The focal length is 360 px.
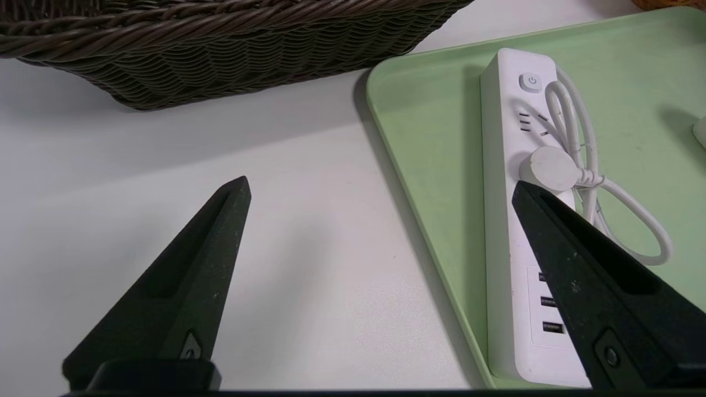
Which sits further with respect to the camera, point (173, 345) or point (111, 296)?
point (111, 296)

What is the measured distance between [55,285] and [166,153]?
0.335 feet

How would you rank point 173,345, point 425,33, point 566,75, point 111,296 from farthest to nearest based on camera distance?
point 566,75
point 425,33
point 111,296
point 173,345

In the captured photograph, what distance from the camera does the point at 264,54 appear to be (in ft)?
0.728

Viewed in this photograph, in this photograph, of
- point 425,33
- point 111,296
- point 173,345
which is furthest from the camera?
point 425,33

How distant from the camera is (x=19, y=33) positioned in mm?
154

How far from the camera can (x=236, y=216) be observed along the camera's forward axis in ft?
0.362

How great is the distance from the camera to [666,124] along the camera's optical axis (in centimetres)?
31.0

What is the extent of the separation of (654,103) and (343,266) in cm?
32.0

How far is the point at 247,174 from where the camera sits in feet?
0.810

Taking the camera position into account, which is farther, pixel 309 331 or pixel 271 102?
pixel 271 102

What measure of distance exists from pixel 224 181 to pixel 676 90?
40.7cm

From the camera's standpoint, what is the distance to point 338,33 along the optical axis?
223 millimetres

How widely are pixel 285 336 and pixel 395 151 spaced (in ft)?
0.483

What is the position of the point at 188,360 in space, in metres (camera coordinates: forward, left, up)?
(0.061, 0.028, -0.028)

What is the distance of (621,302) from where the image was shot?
73 mm

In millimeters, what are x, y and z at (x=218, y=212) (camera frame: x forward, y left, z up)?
(102, 38, -3)

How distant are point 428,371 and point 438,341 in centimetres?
1.8

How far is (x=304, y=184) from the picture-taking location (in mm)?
249

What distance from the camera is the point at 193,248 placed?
0.287 ft

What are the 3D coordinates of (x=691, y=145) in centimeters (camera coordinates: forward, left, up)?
(30.5, -29.4, 4.8)

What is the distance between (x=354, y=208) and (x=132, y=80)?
157 mm

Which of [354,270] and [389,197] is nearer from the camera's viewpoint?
[354,270]
